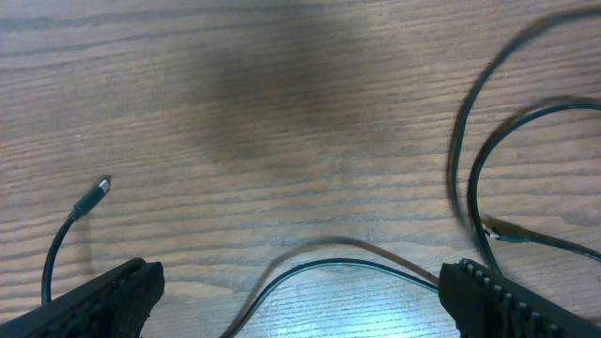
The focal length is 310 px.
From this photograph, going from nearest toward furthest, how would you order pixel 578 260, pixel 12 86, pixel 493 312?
pixel 493 312, pixel 578 260, pixel 12 86

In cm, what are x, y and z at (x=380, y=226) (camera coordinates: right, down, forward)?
(5.6, 4.1, 21.8)

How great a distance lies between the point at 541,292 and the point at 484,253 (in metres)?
0.047

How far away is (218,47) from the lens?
0.229m

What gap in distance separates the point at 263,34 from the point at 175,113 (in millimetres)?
89

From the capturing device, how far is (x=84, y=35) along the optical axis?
0.233 meters

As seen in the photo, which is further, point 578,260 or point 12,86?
point 12,86

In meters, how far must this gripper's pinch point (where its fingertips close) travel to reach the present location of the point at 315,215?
0.125

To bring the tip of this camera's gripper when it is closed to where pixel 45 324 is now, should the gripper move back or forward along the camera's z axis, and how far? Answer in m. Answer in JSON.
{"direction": "back", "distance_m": 0.036}

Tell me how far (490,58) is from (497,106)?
0.117ft

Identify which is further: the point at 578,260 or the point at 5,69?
the point at 5,69

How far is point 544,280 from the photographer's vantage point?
0.212 meters

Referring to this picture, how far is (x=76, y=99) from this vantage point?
0.757 ft

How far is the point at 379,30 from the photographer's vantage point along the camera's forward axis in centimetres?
22.5

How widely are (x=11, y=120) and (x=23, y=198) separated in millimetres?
61

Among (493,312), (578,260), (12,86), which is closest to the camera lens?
(493,312)

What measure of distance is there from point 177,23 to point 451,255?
26.5 centimetres

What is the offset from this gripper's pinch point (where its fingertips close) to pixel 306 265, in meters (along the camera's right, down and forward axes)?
(0.004, 0.035, 0.122)

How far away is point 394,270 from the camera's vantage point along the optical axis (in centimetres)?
21.5

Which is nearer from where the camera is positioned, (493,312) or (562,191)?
(493,312)

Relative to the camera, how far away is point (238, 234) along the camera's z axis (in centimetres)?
22.1

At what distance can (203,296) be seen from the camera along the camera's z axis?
219 mm

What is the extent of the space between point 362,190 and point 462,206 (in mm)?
72

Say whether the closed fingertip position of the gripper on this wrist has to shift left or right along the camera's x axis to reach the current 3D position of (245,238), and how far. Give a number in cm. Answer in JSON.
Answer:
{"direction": "left", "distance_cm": 4.0}

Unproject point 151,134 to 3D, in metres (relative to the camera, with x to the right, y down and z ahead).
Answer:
(-0.113, -0.026, 0.227)

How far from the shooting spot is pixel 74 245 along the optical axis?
0.225 metres

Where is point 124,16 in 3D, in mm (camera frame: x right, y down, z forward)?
(-138, -118, 233)
